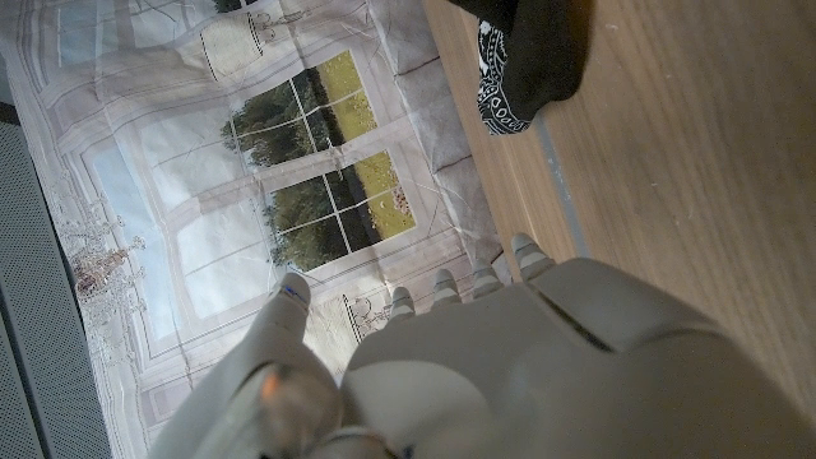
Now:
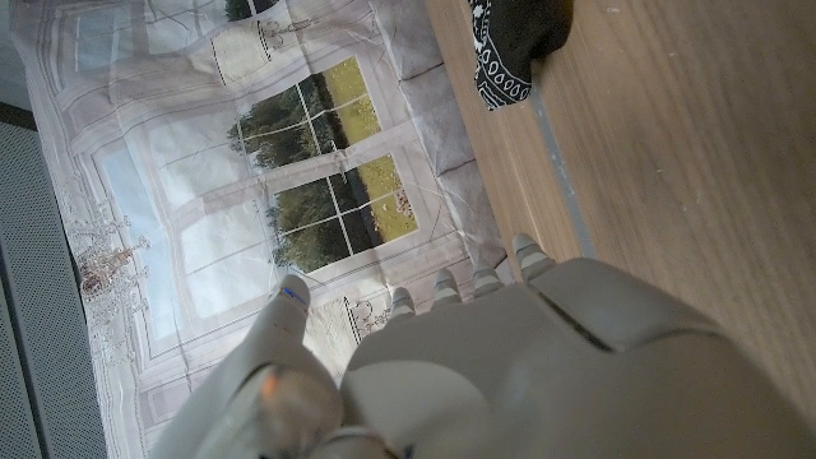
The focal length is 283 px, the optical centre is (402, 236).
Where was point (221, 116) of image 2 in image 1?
[213, 113]
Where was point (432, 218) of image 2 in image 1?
[430, 215]
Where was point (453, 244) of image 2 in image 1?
[450, 240]
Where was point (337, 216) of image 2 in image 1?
[334, 214]
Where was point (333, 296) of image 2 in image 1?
[332, 294]
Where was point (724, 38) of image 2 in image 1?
[719, 67]
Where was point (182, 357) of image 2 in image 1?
[183, 357]
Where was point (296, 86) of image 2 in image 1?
[289, 81]
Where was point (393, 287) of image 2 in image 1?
[391, 285]
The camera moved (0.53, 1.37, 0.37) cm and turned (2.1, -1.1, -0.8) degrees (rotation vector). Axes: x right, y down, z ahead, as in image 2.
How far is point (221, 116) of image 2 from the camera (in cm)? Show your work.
Match in image 1: (213, 113)
Lens distortion: small, but non-square pixels can throw off triangulation
Estimated depth ≈ 55.1 cm
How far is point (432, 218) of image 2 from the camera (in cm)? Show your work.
Match in image 1: (430, 215)
Lens distortion: small
With the camera's turn undone = (430, 215) rotated by (-2.1, 1.1, 0.8) degrees = (436, 226)
Disparity in y = 226 - 218 = 8 px, too small to triangulate
Estimated depth ≈ 51.2 cm
